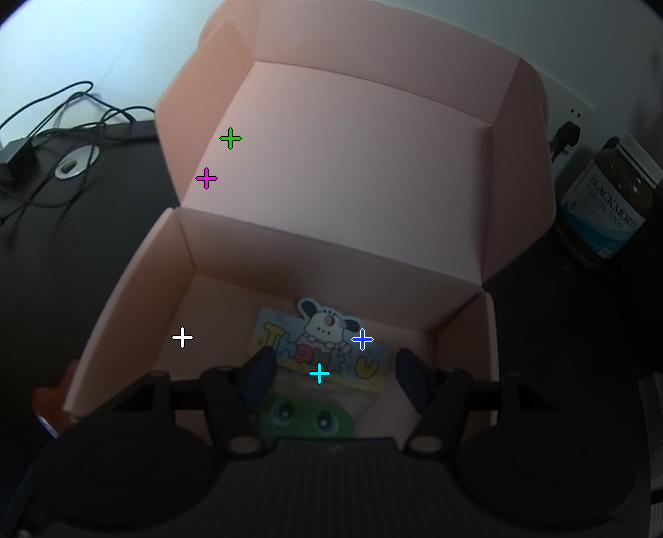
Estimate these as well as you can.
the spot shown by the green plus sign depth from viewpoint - 5.8 inches.
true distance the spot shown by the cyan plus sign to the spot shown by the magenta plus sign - 4.8 inches.
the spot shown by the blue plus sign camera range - 7.0 inches.
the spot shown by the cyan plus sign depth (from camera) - 6.4 inches.
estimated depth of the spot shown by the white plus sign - 6.4 inches.
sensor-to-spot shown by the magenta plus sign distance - 5.7 inches.
